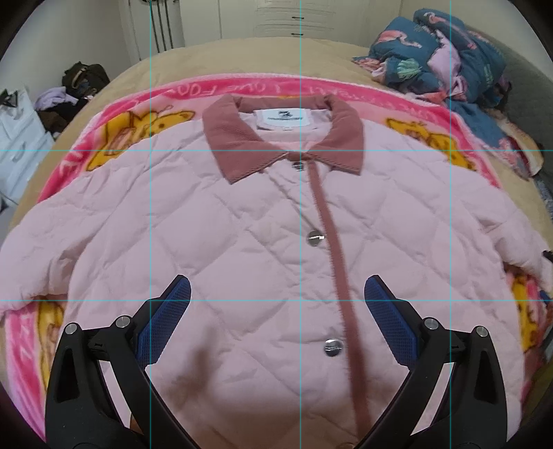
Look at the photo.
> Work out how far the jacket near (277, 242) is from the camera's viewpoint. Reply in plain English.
That's 0.192 m.
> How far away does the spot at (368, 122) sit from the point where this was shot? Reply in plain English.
I'd estimate 0.302 m.
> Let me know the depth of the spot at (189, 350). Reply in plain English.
The spot at (189, 350) sits about 0.133 m away.
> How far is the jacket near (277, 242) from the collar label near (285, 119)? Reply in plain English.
I'd say 0.205 m.
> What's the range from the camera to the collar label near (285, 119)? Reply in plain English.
Approximately 0.300 m.
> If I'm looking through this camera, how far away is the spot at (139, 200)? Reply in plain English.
It's 0.204 m away.
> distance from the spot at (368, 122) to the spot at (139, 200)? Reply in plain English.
Looks like 0.352 m.
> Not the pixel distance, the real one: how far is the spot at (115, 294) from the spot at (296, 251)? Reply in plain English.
About 0.177 m apart.
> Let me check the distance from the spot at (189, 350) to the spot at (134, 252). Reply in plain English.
The distance is about 0.107 m.
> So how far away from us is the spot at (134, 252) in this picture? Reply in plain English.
Roughly 0.174 m from the viewpoint.
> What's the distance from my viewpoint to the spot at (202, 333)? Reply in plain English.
Depth: 0.142 m.
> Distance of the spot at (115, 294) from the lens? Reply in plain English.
Its depth is about 0.147 m.
